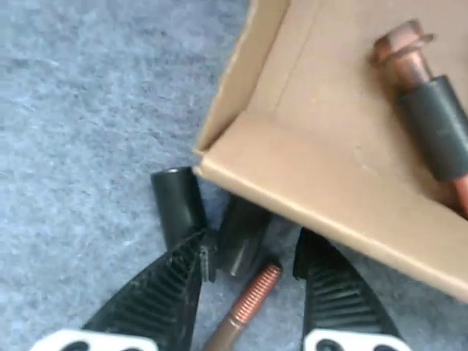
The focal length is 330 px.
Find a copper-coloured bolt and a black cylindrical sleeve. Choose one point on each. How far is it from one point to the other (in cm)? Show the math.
Copper-coloured bolt: at (247, 297), depth ≈ 13.6 cm
Black cylindrical sleeve: at (241, 232), depth ≈ 12.3 cm
Gap across the image ≈ 2.9 cm
Depth gap = 13.6 − 12.3 = 1.3 cm
Straight-line distance = √(gap across the image² + depth gap²) = √(2.9² + 1.3²) = 3.2 cm
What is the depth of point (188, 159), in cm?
13.9
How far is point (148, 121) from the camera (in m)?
0.139
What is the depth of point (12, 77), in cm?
14.2
